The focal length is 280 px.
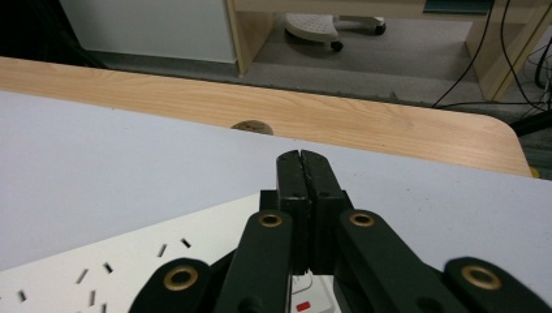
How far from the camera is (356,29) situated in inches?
69.88

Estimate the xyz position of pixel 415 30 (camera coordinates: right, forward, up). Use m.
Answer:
(0.859, 1.718, 0.767)

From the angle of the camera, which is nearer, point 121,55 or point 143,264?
point 143,264

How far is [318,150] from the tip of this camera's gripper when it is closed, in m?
0.132

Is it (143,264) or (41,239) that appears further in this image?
(41,239)

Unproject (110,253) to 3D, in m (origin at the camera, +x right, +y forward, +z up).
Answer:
(-0.096, 0.163, -0.056)

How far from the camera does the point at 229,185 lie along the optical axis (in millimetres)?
222

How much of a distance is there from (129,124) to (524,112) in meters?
1.504

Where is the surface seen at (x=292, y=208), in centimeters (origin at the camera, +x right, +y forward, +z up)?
(0.4, 7.6, -1.4)

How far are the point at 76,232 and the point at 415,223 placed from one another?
0.238 meters

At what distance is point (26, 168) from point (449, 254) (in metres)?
0.342

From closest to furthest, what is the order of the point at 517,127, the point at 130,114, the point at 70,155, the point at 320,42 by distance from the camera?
the point at 70,155
the point at 130,114
the point at 517,127
the point at 320,42

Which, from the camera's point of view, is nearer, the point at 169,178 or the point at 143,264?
the point at 143,264

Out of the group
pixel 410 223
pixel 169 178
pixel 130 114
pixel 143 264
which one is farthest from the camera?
pixel 130 114

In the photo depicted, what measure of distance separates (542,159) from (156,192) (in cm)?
133.0

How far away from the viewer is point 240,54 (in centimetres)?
140.7

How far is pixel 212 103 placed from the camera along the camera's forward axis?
0.332 metres

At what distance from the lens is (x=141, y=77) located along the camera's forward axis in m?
0.382

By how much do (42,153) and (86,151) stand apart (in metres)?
0.043

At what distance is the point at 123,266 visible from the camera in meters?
0.157

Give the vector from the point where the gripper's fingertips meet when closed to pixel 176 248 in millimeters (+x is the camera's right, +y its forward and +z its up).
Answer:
(-66, 50, -46)

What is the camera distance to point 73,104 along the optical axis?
0.314 meters

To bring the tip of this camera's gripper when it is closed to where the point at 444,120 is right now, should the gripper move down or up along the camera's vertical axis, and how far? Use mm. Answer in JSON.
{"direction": "up", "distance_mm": 43}

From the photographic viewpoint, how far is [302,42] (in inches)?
66.81

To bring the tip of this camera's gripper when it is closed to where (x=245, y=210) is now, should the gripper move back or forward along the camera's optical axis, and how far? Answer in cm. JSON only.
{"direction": "forward", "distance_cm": 6.4}

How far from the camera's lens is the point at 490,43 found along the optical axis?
1.248m

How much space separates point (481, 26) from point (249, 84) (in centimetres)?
116.2
